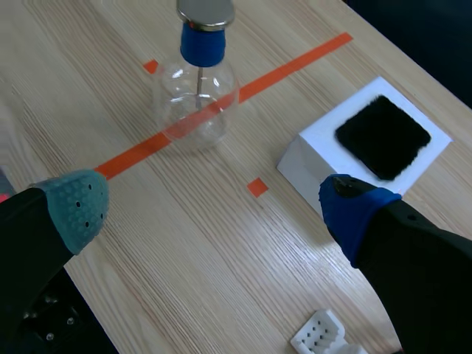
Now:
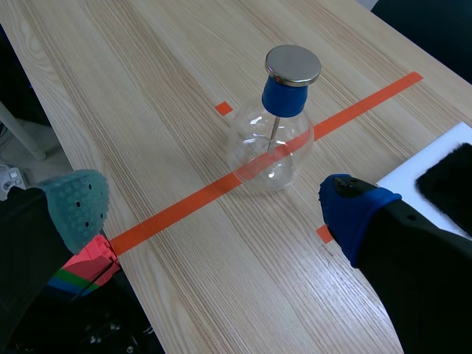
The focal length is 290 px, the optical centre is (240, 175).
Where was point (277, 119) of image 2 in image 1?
[200, 70]
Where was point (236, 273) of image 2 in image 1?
[166, 230]
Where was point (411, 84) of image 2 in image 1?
[342, 44]
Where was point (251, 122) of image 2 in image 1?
[174, 76]
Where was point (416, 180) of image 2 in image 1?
[335, 130]
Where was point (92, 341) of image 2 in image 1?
[25, 316]
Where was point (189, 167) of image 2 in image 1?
[115, 128]
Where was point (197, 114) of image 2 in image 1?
[123, 72]
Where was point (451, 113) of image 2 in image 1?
[377, 73]
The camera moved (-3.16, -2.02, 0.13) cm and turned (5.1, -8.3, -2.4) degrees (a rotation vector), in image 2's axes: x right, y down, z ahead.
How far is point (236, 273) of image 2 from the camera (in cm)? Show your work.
Same point in image 1: (166, 230)
Lens distortion: small
With the camera's turn undone = (166, 230) rotated by (-5.1, 8.3, 2.4) degrees = (206, 253)
Disparity in x = 206 - 236 = -30 px
Pixels from centre = 206 - 240 = -34 px
Depth = (focal length * move right - pixels from centre * move ahead) / disparity = (290 * (-3.16) - (-34) * 0.13) / (-30) = (-916.4 - (-4.42)) / (-30) = -911.98 / (-30) = 30.4 cm
